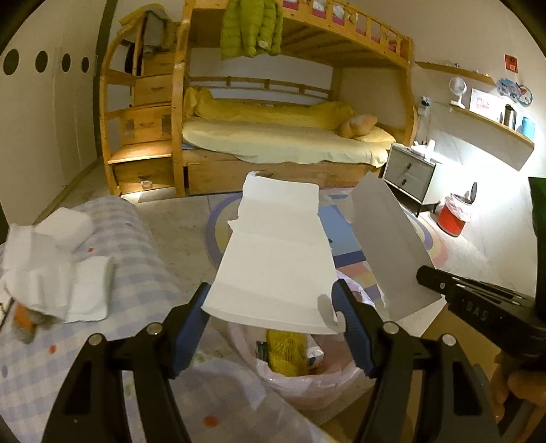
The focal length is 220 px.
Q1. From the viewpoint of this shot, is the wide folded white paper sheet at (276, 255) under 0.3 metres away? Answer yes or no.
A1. Yes.

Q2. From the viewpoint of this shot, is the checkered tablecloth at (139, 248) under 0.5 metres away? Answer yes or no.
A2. Yes.

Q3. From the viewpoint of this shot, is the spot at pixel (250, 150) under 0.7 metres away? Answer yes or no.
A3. No.

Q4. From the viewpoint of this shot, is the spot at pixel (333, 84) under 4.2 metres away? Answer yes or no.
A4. Yes.

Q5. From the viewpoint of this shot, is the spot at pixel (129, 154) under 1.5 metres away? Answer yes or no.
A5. Yes.

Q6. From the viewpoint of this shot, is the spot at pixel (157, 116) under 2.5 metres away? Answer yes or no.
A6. Yes.

